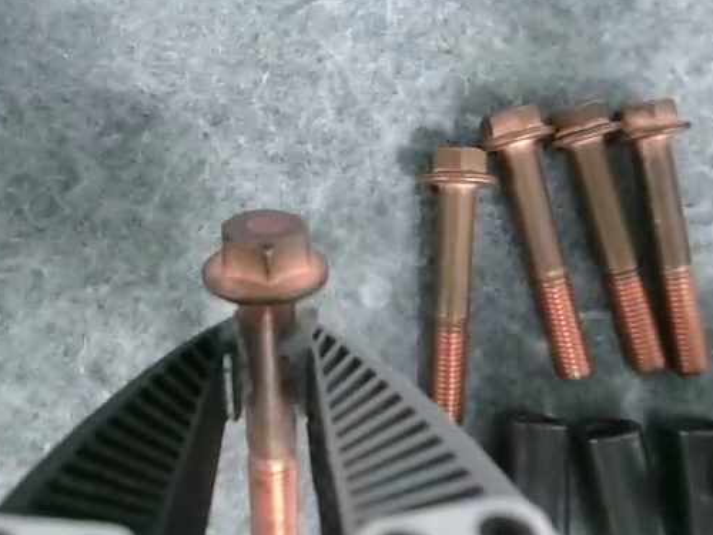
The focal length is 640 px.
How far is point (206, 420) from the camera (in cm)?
10.8
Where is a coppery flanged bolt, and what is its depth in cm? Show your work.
Pixel: (583, 124)
Edges: (581, 105), (631, 366)
Span in pixels = √((631 − 581)² + (366 − 105)²) = 266 px
True span ≈ 7.3 cm
Distance from the camera = focal length × true span / span in pixels = 640 × 7.3 / 266 = 17.6 cm
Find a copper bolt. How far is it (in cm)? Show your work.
Pixel: (511, 131)
Edges: (512, 109), (574, 379)
Span in pixels = √((574 − 512)² + (379 − 109)²) = 277 px
True span ≈ 7.4 cm
Distance from the camera = focal length × true span / span in pixels = 640 × 7.4 / 277 = 17.1 cm
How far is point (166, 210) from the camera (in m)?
0.180
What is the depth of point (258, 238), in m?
0.116
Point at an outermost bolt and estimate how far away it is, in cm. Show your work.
Pixel: (650, 121)
Edges: (653, 99), (677, 369)
Span in pixels = √((677 − 653)² + (369 − 99)²) = 271 px
True span ≈ 7.4 cm
Distance from the camera = focal length × true span / span in pixels = 640 × 7.4 / 271 = 17.5 cm
